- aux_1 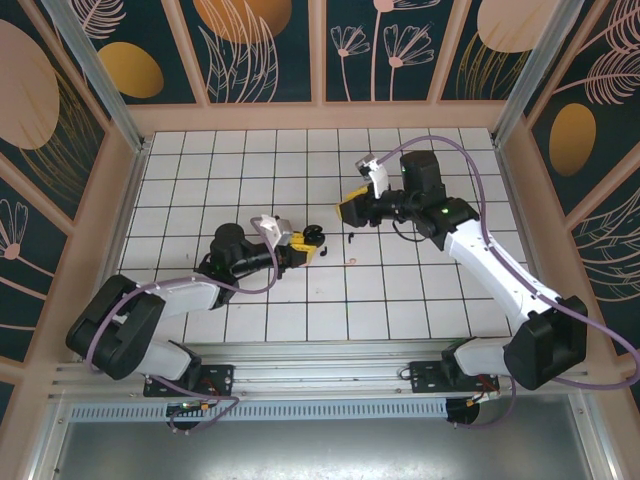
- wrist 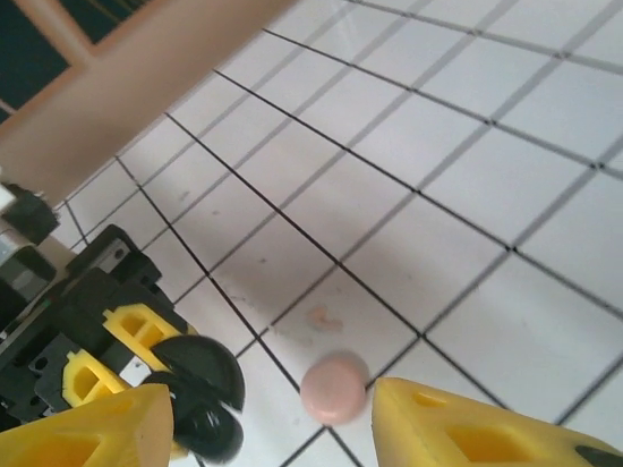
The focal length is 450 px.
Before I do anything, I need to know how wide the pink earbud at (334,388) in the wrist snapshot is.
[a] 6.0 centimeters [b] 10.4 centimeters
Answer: [a]
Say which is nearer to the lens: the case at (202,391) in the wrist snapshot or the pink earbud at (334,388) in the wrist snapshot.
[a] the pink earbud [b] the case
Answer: [b]
